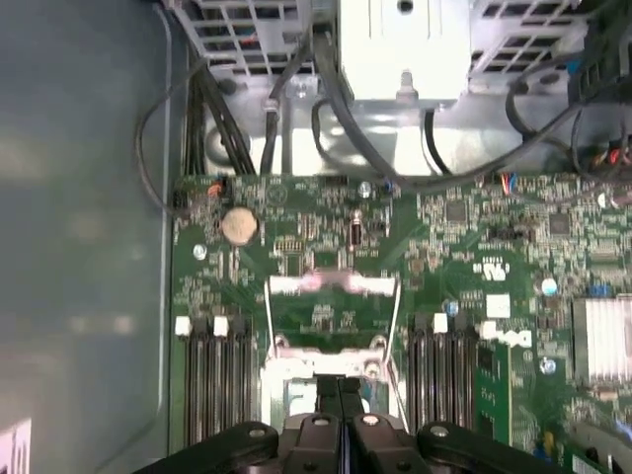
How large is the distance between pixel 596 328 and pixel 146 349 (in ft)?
0.778

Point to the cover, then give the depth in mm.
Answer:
[332,280], 220 mm

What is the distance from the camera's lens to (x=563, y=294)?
21.7cm

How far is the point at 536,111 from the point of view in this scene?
9.38 inches

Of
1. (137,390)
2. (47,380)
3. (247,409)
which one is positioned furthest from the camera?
(247,409)

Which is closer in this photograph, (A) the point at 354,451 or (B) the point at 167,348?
(A) the point at 354,451

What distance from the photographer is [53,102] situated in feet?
0.412

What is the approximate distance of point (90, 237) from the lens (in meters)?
0.150

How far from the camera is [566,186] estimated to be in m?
0.221

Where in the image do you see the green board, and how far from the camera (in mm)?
[474,227], 221 mm

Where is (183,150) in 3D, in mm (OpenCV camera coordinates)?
(-80, -56, 241)

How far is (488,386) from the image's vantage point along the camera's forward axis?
19.6 centimetres

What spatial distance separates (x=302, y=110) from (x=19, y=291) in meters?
0.180

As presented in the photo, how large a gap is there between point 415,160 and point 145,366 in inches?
7.46

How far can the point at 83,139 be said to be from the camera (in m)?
0.144

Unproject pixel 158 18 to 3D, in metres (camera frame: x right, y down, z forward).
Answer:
(-0.085, -0.122, 0.211)

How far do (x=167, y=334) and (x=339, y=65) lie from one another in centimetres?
16.6

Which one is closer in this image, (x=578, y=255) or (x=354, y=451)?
(x=354, y=451)

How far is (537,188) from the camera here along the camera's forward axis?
0.726ft
